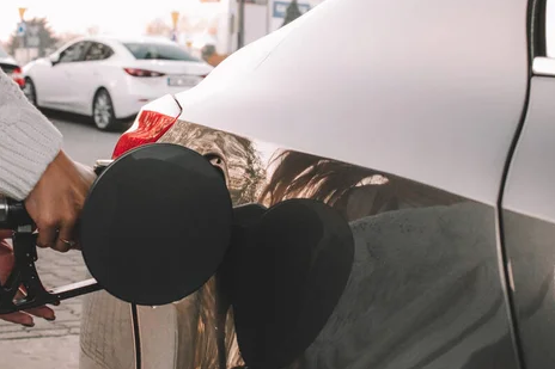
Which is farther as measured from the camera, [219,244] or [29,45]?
[29,45]

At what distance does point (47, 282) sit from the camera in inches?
214

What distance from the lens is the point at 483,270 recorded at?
121 centimetres

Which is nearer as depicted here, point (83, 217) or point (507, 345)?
point (507, 345)

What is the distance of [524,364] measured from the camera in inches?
45.6

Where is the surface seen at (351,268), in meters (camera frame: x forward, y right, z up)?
(1.38, 0.10, -0.12)

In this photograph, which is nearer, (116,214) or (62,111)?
(116,214)

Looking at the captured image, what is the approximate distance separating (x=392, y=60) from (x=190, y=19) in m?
53.5

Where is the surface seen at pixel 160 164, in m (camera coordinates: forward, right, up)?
(1.49, -0.17, 0.03)

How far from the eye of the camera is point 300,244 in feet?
4.85

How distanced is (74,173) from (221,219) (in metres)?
0.24

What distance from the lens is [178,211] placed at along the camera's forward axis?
1.51 meters

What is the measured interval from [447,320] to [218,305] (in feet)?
1.59

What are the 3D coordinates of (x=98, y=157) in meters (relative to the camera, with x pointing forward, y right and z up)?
(11.84, -2.13, 0.33)

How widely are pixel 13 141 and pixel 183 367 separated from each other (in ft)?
1.64

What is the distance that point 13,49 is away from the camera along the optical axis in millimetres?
69871

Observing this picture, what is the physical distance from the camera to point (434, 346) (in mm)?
1242

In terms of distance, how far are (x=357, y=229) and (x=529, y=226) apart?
0.27 metres

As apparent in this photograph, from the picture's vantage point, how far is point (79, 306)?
5.04 metres

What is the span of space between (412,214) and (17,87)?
62 centimetres

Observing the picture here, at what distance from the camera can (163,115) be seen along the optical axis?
6.60 ft

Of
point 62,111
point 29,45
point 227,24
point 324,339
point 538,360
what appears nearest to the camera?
point 538,360

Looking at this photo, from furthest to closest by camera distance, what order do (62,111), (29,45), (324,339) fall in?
(29,45), (62,111), (324,339)
